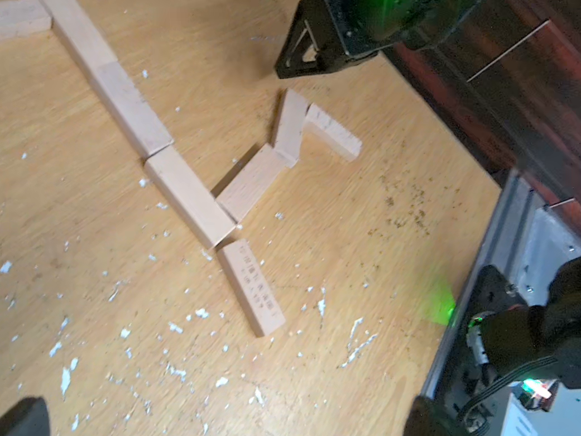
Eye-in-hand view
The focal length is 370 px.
Please tell me whether point (371, 244) or point (217, 209) is farther from the camera.

Of point (371, 244) and point (217, 209), the more distant from the viewpoint is point (371, 244).

Please tell me whether point (317, 94) or point (142, 246) is farther from the camera.

Of point (317, 94) and point (142, 246), the more distant from the viewpoint is point (317, 94).

Please tell me whether point (99, 73) or point (504, 354) is farther from the camera.

Of point (99, 73) and point (504, 354), the more distant from the viewpoint is point (504, 354).

what is distance of point (148, 84) to the camera
Report lengths in metres. No need to be exact.

The range from the camera to point (148, 84) is 0.34 m.

Length of the straight line joining point (371, 244) and point (148, 84) (metres)? No need to be exact.

Going straight from point (371, 244) to point (148, 84) covers 0.28 m.

Straight-line distance, point (217, 209) to point (317, 94) (metres)? No need to be exact.

Point (317, 94) lies at a distance from point (217, 209) of about 0.23 m.

